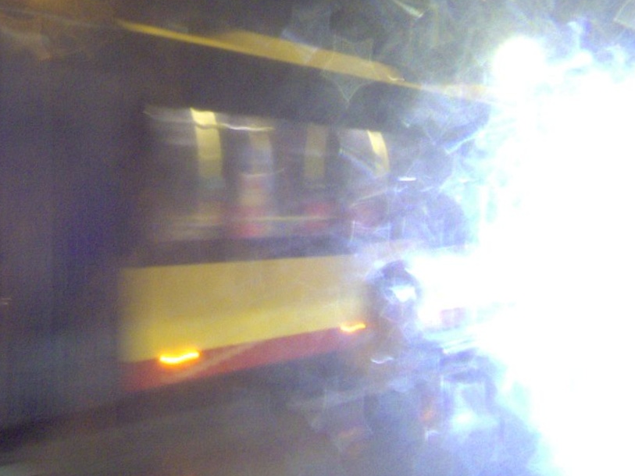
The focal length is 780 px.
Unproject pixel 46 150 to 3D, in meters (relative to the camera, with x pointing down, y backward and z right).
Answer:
(-0.54, -4.71, -1.71)

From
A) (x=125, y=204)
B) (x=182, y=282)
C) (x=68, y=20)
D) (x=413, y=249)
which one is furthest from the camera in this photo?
(x=413, y=249)

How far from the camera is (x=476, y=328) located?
9.10m

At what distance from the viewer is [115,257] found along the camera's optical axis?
5.15 meters

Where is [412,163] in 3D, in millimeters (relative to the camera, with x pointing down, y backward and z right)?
(-872, -9789, 1114)

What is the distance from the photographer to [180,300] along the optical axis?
18.4 feet

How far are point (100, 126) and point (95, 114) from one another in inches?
3.2

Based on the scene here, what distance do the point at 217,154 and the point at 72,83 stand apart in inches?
134

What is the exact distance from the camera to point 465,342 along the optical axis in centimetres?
1004

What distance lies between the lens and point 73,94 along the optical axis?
4.90 meters

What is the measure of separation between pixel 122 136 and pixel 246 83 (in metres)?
1.35

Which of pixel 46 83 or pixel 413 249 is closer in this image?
pixel 46 83

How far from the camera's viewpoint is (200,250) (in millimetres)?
5653

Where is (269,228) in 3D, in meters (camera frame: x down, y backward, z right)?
(-0.09, -7.60, -0.47)

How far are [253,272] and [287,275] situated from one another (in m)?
0.43

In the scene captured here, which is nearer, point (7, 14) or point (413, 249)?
point (7, 14)

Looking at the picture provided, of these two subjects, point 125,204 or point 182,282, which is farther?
point 182,282

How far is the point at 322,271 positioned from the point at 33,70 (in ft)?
10.6

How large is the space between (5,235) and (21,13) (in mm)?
1360

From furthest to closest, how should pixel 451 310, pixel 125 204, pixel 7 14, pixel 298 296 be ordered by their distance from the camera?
pixel 451 310 > pixel 298 296 > pixel 125 204 > pixel 7 14

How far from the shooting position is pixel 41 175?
4.70 meters

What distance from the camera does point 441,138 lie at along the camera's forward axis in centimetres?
851

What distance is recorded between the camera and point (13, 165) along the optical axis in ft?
14.9
